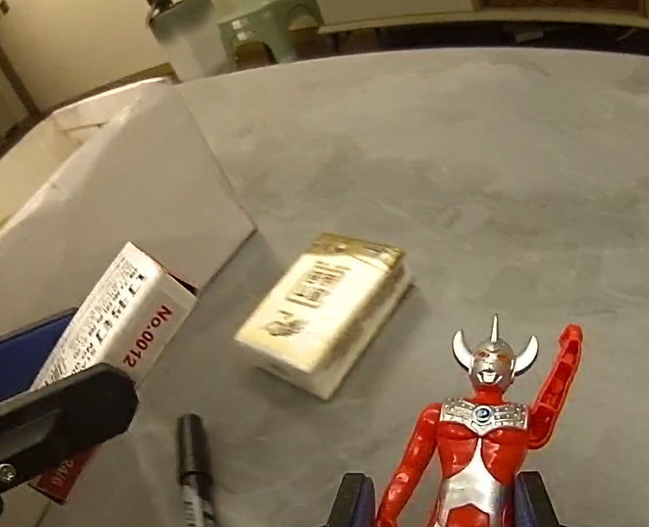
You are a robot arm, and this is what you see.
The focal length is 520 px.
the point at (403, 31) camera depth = 187.1 cm.
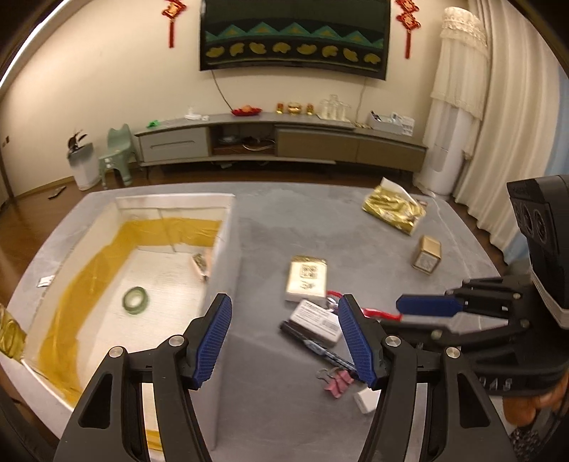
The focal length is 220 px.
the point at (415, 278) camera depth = 34.1 cm.
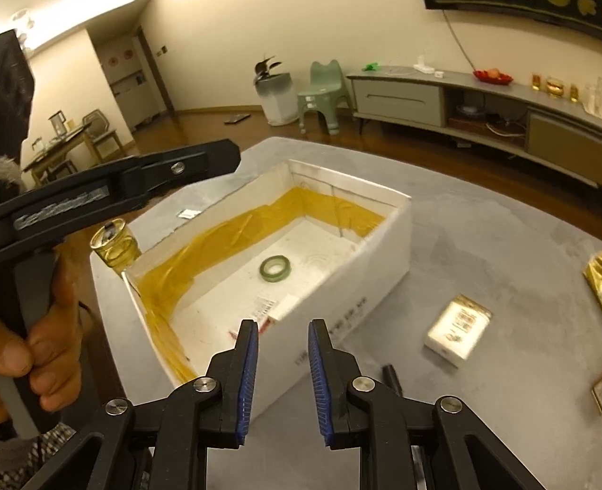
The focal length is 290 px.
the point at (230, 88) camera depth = 318.2 cm.
